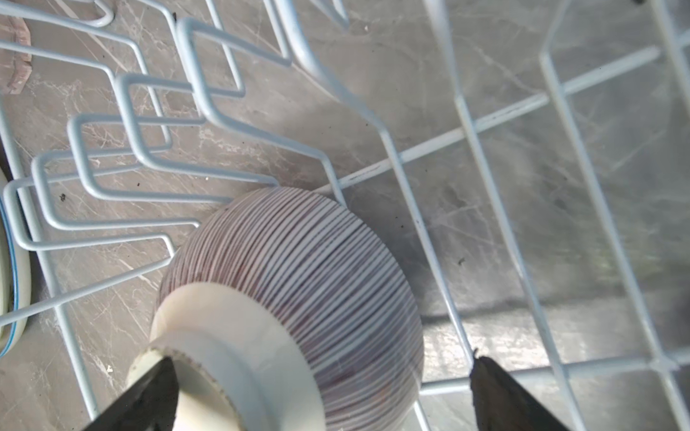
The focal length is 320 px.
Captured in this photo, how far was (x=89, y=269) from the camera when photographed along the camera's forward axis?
0.778 ft

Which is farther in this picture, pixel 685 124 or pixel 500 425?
pixel 685 124

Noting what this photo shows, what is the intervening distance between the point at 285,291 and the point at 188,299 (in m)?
0.031

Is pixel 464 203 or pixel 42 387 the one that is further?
pixel 42 387

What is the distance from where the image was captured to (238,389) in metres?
0.084

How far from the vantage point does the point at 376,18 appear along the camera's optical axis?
132 millimetres

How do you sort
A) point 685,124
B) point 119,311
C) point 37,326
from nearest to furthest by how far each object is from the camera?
point 685,124
point 119,311
point 37,326

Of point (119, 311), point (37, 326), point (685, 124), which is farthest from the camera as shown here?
point (37, 326)

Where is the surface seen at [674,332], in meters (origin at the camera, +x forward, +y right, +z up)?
(0.120, 0.111, -0.037)

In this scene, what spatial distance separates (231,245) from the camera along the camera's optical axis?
0.338 feet

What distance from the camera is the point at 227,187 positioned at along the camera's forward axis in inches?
6.93

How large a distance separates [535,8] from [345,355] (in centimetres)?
12.9

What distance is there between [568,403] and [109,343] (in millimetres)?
290

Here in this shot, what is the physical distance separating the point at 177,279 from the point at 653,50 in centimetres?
17.0

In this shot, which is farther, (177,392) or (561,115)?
(561,115)

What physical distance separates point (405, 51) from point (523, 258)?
0.091 metres

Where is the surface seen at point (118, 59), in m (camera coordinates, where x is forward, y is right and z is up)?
(0.189, -0.145, 0.093)

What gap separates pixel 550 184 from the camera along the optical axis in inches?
4.86

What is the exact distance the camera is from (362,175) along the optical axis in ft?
0.484

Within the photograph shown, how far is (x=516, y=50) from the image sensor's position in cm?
11.8

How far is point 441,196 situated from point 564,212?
0.043 m

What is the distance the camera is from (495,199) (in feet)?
0.428

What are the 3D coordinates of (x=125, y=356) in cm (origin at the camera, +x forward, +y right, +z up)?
(23.8, -16.6, -9.9)
